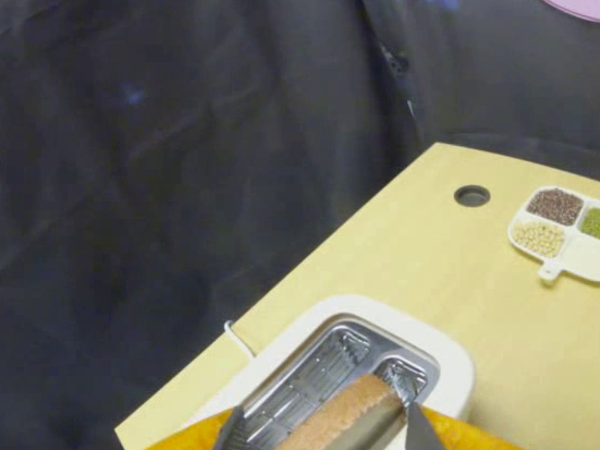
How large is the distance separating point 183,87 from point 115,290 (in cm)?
41.3

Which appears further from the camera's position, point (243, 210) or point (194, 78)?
point (243, 210)

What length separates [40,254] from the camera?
1.559ft

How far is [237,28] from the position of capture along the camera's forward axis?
53.9 cm

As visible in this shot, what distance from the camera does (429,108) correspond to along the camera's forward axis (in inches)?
26.61

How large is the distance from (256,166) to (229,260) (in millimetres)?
212

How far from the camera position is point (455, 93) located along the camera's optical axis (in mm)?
615

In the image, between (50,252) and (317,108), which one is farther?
(317,108)

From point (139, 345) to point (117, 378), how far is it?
4.11 inches

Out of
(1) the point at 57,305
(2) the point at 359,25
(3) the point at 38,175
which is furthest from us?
(2) the point at 359,25

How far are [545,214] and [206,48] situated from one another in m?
0.595

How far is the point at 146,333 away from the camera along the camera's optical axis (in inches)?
24.30

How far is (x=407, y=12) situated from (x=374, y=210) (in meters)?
0.462

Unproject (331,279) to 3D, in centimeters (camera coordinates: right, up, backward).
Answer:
(3.9, -7.7, -43.9)

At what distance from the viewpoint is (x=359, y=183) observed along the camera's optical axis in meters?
0.740

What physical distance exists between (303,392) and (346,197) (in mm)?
595

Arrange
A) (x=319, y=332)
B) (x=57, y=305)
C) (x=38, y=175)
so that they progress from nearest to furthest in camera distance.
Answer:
(x=319, y=332) → (x=38, y=175) → (x=57, y=305)

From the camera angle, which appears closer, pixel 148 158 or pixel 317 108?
pixel 148 158

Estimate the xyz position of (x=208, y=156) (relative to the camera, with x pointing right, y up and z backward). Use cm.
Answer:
(-15.9, 14.0, -60.1)

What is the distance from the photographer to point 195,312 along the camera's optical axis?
66.7 centimetres

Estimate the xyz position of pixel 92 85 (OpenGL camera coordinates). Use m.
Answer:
(-0.325, 0.263, -0.450)

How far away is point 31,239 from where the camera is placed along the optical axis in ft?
1.506

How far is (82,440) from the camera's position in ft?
1.853
